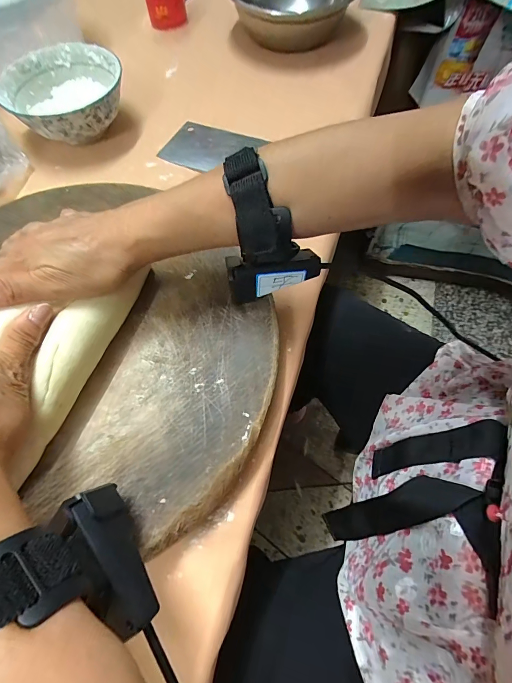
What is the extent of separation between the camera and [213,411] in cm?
26.0

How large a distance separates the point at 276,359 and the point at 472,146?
7.02 inches

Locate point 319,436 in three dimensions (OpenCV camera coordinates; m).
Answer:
(0.179, 0.267, 0.993)

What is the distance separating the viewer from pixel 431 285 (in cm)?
120.0

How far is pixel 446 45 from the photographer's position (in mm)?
631

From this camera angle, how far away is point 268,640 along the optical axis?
37.4 cm

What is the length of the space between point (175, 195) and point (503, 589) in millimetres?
296

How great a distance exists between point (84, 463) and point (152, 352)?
0.09 m

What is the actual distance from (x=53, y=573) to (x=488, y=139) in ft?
0.88

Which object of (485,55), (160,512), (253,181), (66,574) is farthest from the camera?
(485,55)

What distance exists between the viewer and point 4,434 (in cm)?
18.5

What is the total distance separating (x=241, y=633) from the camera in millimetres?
372

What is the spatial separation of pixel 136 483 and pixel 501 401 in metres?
0.33

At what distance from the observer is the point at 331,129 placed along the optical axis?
8.29 inches

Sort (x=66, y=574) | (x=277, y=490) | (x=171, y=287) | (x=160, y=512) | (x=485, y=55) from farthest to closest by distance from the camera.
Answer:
1. (x=277, y=490)
2. (x=485, y=55)
3. (x=171, y=287)
4. (x=160, y=512)
5. (x=66, y=574)

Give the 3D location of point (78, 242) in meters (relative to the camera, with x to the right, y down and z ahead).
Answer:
(-0.119, -0.066, 0.229)

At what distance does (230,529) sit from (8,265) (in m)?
0.25

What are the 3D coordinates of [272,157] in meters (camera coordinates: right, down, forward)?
(0.010, -0.115, 0.215)

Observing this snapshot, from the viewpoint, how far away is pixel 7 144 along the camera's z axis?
1.362 ft

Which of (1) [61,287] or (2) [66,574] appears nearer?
(2) [66,574]

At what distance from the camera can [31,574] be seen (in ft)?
0.45

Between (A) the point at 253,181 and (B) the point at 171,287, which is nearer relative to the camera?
(A) the point at 253,181
